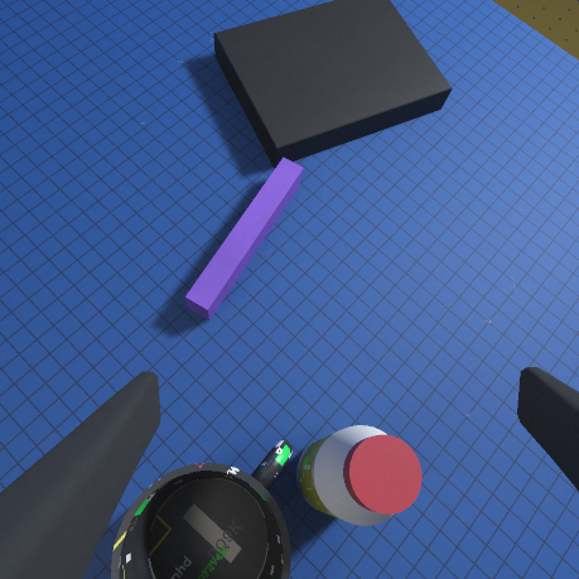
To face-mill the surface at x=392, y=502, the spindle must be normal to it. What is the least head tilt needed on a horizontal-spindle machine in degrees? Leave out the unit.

90

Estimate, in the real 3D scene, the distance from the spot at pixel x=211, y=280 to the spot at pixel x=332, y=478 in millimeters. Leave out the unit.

158

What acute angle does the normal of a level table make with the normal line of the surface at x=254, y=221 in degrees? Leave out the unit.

0

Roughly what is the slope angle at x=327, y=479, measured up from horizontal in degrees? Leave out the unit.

70

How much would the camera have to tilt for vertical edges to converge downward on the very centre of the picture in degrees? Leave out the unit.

20

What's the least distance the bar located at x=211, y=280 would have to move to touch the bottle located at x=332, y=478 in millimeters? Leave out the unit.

107

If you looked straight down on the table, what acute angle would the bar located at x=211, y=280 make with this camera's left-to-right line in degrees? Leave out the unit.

60

